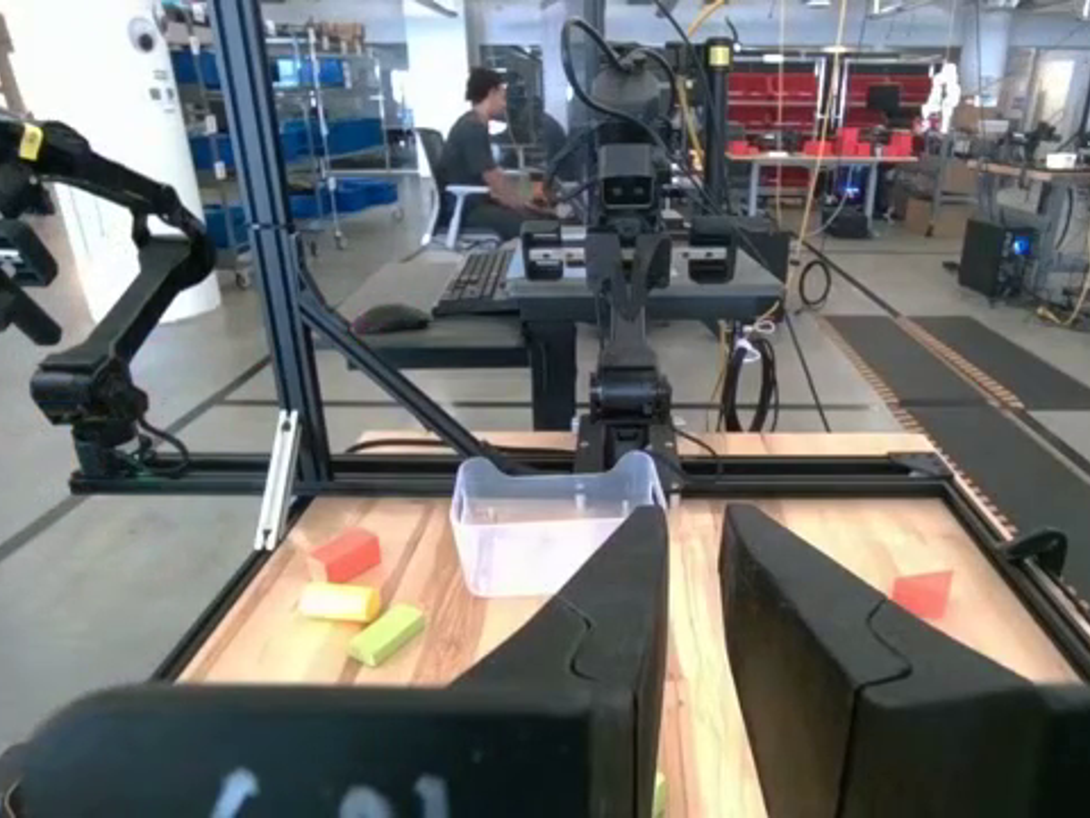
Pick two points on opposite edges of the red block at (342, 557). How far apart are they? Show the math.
Real size ≈ 6.4 cm
Edges: (314, 574), (377, 538)
Size in pixels = √((377 - 314)² + (574 - 538)²) = 73 px
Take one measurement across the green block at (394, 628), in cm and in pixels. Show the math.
Real size ≈ 6.0 cm
Edges: (357, 660), (416, 610)
Size in pixels = √((416 - 357)² + (660 - 610)²) = 77 px
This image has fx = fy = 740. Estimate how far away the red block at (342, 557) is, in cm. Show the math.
Depth = focal length × real size / size in pixels = 740 × 6.4 / 73 = 64.9 cm
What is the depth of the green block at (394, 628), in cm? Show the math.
Depth = focal length × real size / size in pixels = 740 × 6.0 / 77 = 57.7 cm
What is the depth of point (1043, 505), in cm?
243.3
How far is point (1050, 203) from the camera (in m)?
4.56
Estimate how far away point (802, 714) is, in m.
0.07
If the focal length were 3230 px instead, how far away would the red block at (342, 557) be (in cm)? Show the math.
Depth = focal length × real size / size in pixels = 3230 × 6.4 / 73 = 283.2 cm
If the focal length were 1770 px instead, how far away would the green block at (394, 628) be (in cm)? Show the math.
Depth = focal length × real size / size in pixels = 1770 × 6.0 / 77 = 137.9 cm
